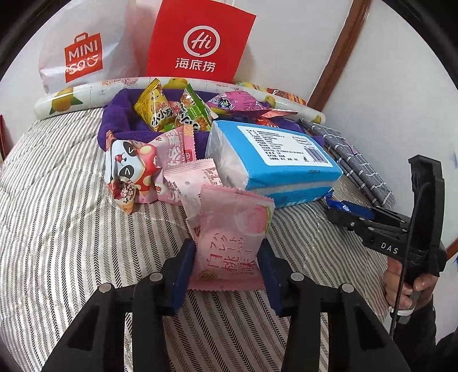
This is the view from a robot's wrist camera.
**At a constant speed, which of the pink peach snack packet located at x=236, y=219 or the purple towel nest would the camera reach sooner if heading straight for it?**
The pink peach snack packet.

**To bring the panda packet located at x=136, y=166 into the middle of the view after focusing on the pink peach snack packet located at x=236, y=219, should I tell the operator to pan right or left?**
Left.

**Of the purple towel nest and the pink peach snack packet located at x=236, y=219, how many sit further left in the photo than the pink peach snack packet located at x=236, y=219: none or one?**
One.

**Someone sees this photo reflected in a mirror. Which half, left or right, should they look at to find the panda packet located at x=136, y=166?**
Right.

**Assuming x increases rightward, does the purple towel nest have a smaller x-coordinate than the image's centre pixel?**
Yes.

